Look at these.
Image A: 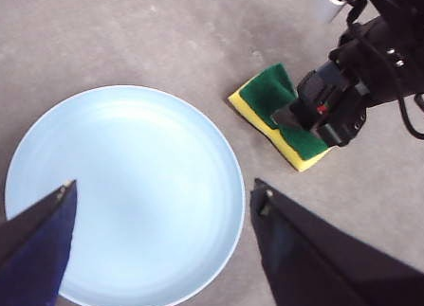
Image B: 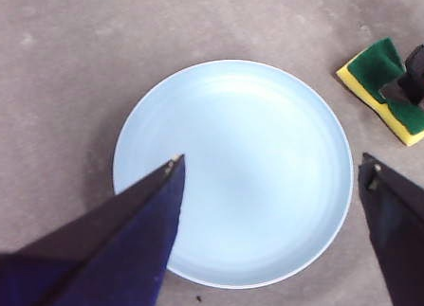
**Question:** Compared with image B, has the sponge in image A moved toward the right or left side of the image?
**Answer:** Left

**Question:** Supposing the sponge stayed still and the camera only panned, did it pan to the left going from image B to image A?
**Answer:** No

